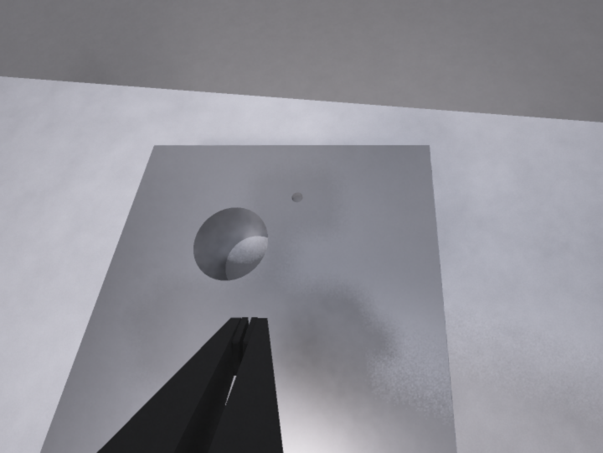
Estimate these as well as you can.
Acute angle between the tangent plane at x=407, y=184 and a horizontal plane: 0 deg
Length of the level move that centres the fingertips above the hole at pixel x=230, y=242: 0.059 m
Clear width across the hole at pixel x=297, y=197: 0.007 m
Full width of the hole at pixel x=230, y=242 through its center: 0.046 m
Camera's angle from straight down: 24 deg
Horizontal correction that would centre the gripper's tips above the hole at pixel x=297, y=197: 0.079 m
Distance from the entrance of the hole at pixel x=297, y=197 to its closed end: 0.004 m
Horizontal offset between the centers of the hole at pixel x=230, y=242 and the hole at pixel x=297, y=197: 0.048 m
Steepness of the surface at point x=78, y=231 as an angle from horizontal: 0 deg
